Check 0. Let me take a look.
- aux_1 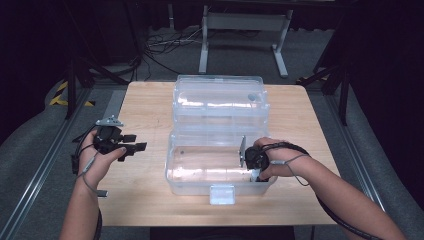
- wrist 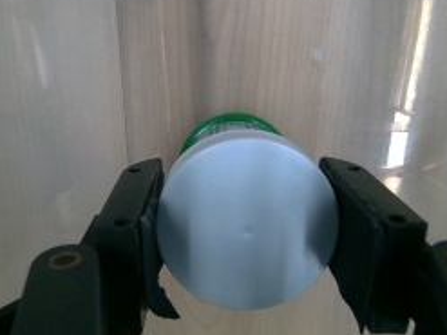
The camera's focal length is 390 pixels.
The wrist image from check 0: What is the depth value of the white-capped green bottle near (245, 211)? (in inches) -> 3.3 inches, roughly.
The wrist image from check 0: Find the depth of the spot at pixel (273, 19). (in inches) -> Depth: 5.1 inches.
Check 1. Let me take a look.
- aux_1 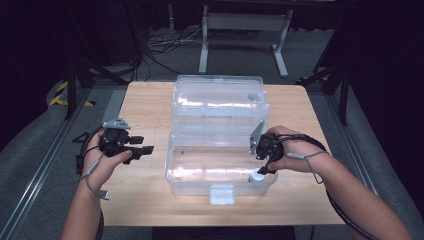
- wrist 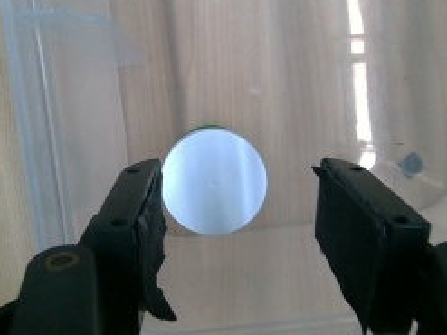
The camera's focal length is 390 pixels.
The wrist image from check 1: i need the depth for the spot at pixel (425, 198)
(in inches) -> Depth: 8.4 inches.
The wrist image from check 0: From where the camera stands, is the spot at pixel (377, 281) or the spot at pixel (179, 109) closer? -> That would be the spot at pixel (377, 281).
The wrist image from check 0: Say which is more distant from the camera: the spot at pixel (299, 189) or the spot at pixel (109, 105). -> Farther: the spot at pixel (109, 105)
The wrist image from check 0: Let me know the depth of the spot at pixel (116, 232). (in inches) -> It's about 2.8 inches away.
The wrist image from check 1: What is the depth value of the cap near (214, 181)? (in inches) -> About 5.7 inches from the camera.
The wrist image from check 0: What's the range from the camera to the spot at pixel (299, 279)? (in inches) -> 3.5 inches or so.
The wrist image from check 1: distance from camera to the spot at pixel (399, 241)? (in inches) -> Approximately 2.8 inches.
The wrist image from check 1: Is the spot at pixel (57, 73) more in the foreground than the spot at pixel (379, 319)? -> No
